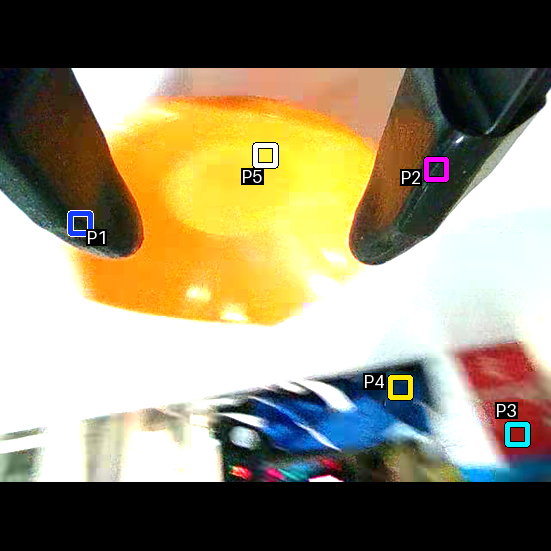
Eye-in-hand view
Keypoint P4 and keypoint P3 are 21.9 cm apart.
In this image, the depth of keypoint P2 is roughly 6.0 cm.
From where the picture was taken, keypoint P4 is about 78.6 cm away.
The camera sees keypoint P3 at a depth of 65.5 cm.
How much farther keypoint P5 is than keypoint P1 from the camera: 12.5 cm.
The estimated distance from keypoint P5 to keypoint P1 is 14.2 cm.
